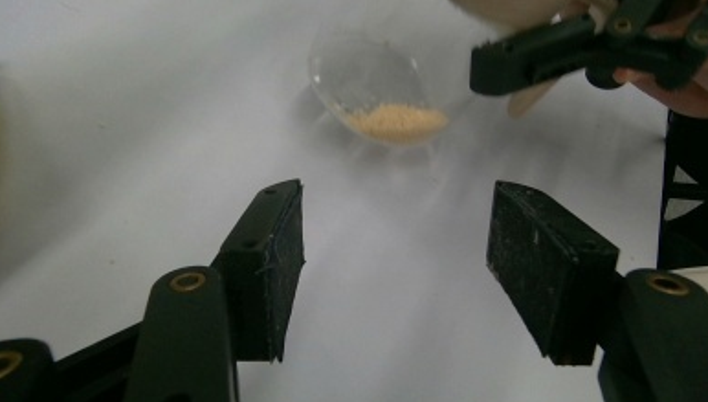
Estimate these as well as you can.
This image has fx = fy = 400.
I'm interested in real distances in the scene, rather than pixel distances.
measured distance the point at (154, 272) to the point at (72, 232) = 33 mm
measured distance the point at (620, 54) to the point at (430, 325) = 132 mm
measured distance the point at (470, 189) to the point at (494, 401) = 110 mm
